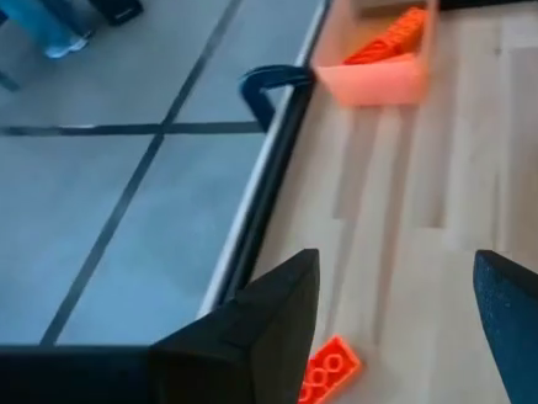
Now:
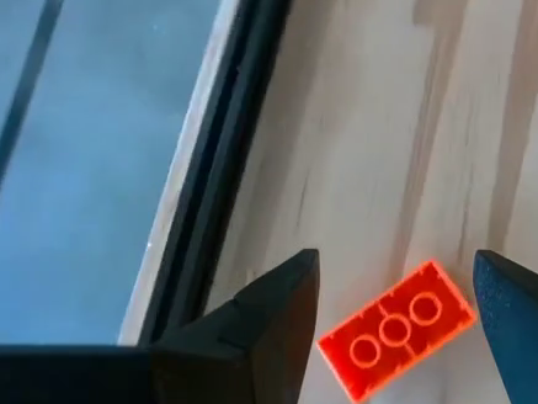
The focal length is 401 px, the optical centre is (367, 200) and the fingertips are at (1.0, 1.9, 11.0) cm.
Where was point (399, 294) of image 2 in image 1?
[320, 355]
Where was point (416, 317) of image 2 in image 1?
[329, 367]
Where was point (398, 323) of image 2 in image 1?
[319, 373]
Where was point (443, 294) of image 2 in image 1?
[343, 355]
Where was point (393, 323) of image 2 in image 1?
[316, 373]
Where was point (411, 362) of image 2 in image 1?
[325, 394]
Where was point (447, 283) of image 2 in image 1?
[346, 349]
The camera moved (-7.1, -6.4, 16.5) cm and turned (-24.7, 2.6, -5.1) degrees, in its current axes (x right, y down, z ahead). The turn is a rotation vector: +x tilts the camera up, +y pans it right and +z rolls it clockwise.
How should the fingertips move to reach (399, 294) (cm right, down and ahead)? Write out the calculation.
Match in image 1: (320, 355)
Lens distortion: small
With the camera's turn undone = (320, 355) rotated by (24.7, -2.6, 5.1) degrees = (299, 170)
Disparity in y = 170 - 294 = -124 px
Pixels from centre = 170 - 200 = -30 px
Depth = (focal length * move down - pixels from centre * move ahead) / disparity = (401 * (-6.4) - (-30) * 16.5) / (-124) = (-2566.4 - (-495)) / (-124) = -2071.4 / (-124) = 16.7 cm
Right of the camera = (x - centre x) * depth / focal length = (399 - 367) * 16.7 / 401 = 1.3 cm
Down from the camera = (y - centre y) * depth / focal length = (294 - 200) * 16.7 / 401 = 3.9 cm
Offset = (right, down, depth) - fingertips = (1.3, 3.9, 16.7) - (1.0, 1.9, 11.0) = (0.3, 2.0, 5.7) cm
Between the fingers? no
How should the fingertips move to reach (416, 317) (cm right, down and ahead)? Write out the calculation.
Match in image 1: (329, 367)
Lens distortion: small
With the camera's turn undone = (329, 367) rotated by (24.7, -2.6, 5.1) degrees = (308, 181)
Disparity in y = 181 - 317 = -136 px
Pixels from centre = 181 - 200 = -19 px
Depth = (focal length * move down - pixels from centre * move ahead) / disparity = (401 * (-6.4) - (-19) * 16.5) / (-136) = (-2566.4 - (-313.5)) / (-136) = -2252.9 / (-136) = 16.6 cm
Right of the camera = (x - centre x) * depth / focal length = (416 - 367) * 16.6 / 401 = 2.0 cm
Down from the camera = (y - centre y) * depth / focal length = (317 - 200) * 16.6 / 401 = 4.8 cm
Offset = (right, down, depth) - fingertips = (2.0, 4.8, 16.6) - (1.0, 1.9, 11.0) = (1.0, 2.9, 5.6) cm
Between the fingers? no
